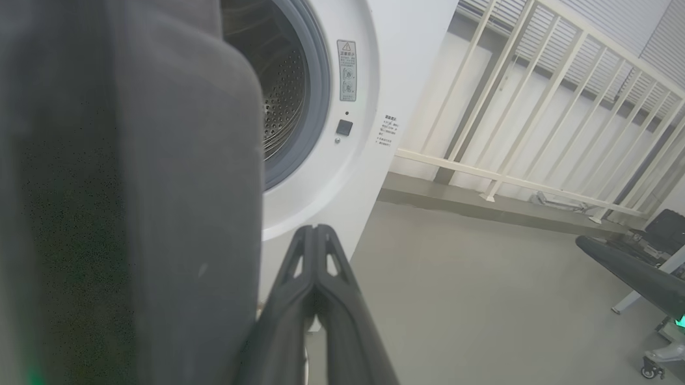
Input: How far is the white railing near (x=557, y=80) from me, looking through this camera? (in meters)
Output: About 1.605 meters from the camera.
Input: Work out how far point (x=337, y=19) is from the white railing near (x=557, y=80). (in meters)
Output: My estimate is 1.615 meters.
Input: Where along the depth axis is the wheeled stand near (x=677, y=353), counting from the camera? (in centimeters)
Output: Roughly 101.1 centimeters from the viewpoint.
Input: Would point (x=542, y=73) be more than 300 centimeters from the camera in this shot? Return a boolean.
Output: false
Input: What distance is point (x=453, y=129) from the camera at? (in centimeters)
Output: 169.5 centimeters.
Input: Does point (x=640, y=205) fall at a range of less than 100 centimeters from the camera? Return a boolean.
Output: false
